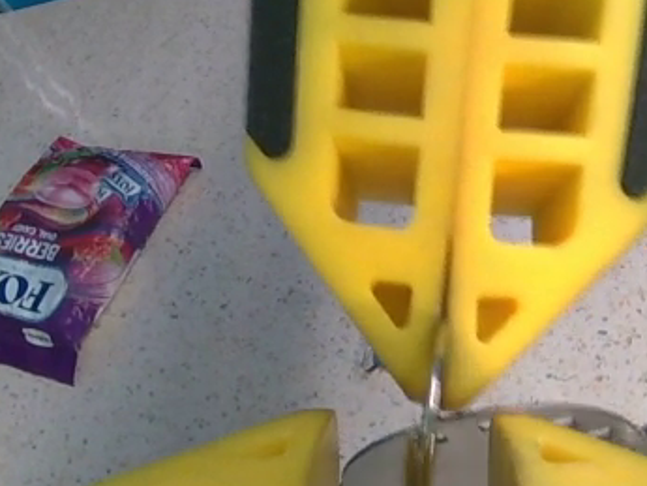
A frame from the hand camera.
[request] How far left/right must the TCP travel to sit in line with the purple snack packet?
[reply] Just about 0.237 m to the left.
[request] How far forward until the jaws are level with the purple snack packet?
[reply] Close to 0.287 m.
